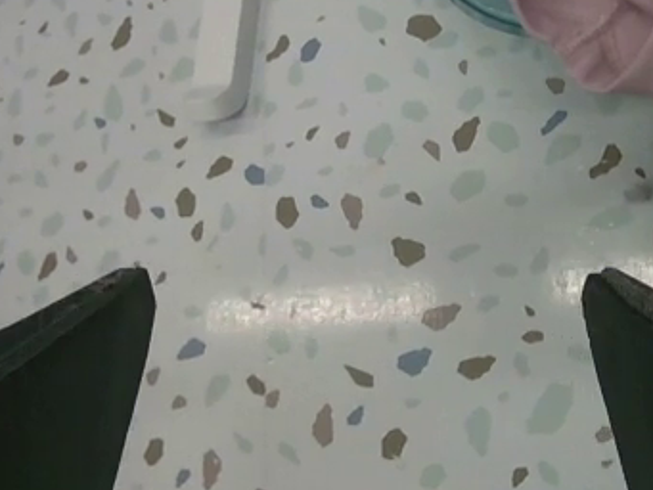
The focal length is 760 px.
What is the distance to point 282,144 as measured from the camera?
442 mm

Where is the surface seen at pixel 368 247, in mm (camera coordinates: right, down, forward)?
(23, 1, 406)

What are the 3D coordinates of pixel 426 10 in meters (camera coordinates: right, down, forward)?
(0.056, -0.133, 0.416)

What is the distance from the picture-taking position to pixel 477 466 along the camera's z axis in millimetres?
361

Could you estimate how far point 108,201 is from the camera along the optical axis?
49.1 centimetres

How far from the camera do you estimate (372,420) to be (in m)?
0.388

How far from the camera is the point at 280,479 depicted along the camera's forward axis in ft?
1.327

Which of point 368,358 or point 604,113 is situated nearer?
point 604,113

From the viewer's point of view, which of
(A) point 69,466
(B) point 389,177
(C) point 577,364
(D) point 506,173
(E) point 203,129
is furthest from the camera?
(E) point 203,129

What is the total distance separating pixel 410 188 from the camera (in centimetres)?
40.1

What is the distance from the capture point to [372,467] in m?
0.383

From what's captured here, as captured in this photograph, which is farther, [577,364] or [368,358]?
[368,358]

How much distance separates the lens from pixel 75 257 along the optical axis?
494 mm

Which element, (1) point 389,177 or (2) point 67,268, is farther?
(2) point 67,268

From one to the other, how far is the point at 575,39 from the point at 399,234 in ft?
0.504

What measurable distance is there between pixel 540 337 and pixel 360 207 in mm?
119

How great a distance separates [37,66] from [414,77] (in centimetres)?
29.0

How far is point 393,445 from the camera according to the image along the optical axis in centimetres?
38.1

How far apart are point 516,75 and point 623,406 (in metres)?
0.288

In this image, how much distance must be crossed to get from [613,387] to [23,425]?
0.312 feet

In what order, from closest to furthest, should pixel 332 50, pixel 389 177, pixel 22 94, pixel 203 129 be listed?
pixel 389 177 → pixel 332 50 → pixel 203 129 → pixel 22 94

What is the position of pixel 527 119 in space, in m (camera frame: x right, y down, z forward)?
(0.104, -0.065, 0.380)

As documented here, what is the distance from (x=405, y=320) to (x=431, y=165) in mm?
83
